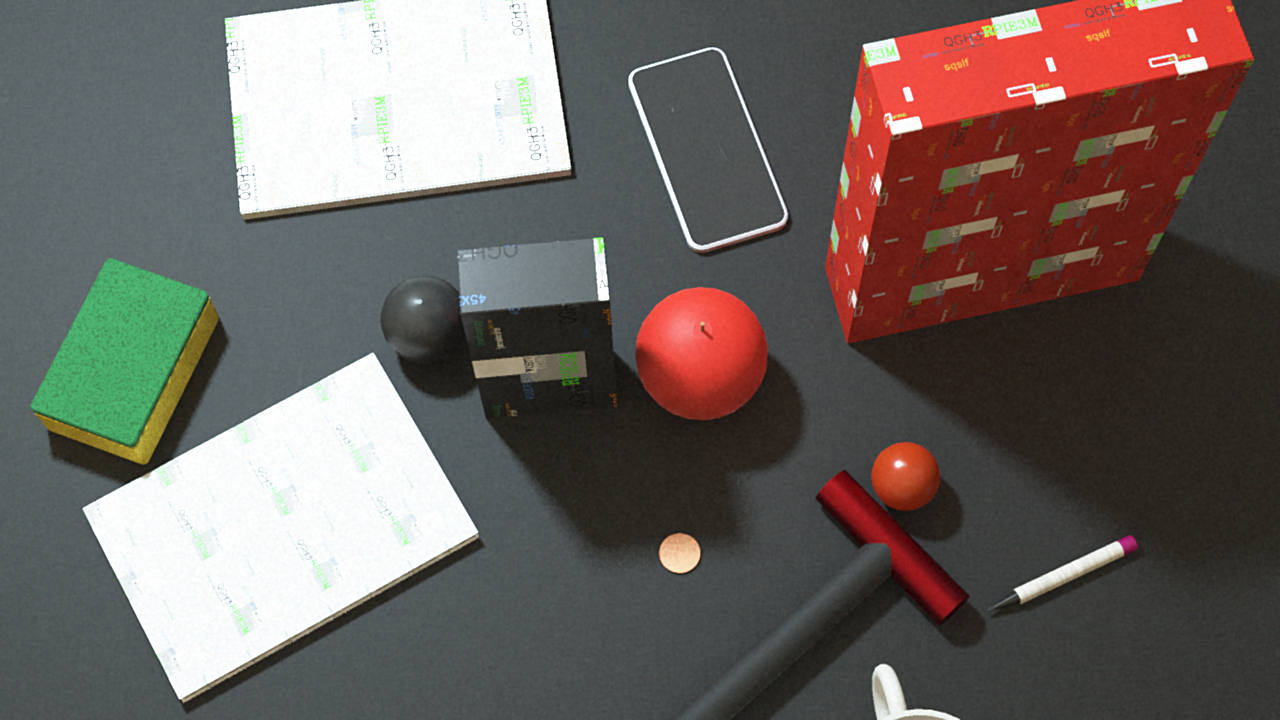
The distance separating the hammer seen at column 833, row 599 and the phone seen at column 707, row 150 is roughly 0.33 m.
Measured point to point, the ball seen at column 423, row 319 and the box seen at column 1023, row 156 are 0.39 m apart.
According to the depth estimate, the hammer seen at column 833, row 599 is 1.24 m from the camera.
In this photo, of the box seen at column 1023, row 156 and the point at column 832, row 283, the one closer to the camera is the box seen at column 1023, row 156.
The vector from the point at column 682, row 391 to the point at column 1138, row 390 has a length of 0.30 m.
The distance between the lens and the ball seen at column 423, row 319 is 1.28 m.
